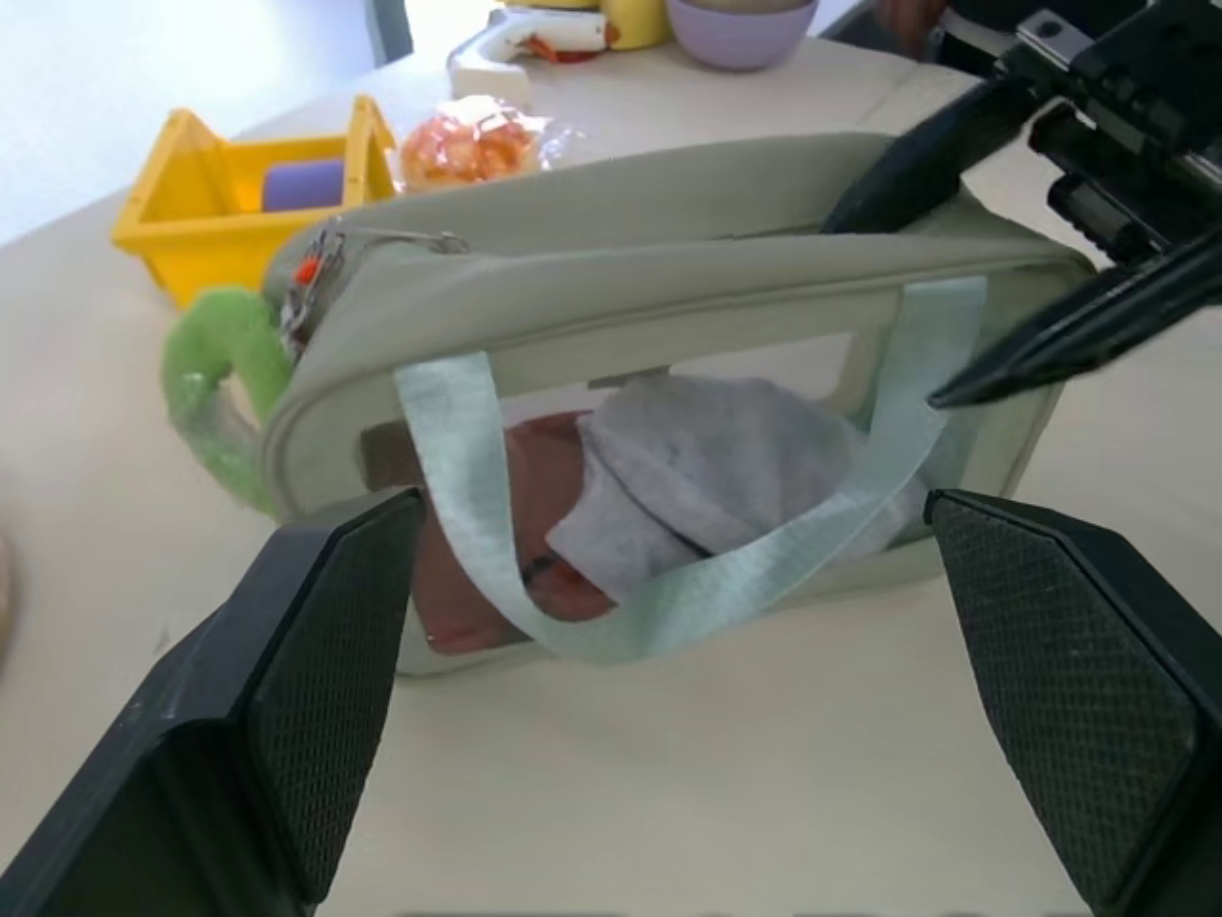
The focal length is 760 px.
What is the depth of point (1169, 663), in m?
0.06
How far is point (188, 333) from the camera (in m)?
0.23
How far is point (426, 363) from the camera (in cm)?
18.0
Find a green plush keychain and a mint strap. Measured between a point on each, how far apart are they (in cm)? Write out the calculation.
Green plush keychain: pixel (212, 373), depth ≈ 23.5 cm
Mint strap: pixel (673, 610), depth ≈ 23.3 cm
Difference in the image plane ≈ 16.2 cm
Depth difference = 23.5 − 23.3 = 0.2 cm
Straight-line distance = √(difference in the image plane² + depth difference²) = √(16.2² + 0.2²) = 16.2 cm
